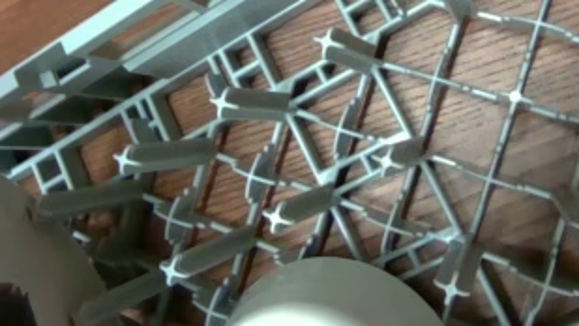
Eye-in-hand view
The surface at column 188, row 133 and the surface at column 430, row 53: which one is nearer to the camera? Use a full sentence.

Comparing how far the surface at column 188, row 133 and the surface at column 430, row 53 are from the camera, the nearer is the surface at column 430, row 53.

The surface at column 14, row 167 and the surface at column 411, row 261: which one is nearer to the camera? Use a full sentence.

Comparing how far the surface at column 14, row 167 and the surface at column 411, row 261 are from the camera, the nearer is the surface at column 411, row 261.

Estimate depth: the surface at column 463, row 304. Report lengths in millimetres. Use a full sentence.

In camera coordinates, the surface at column 463, row 304 has a depth of 309mm.

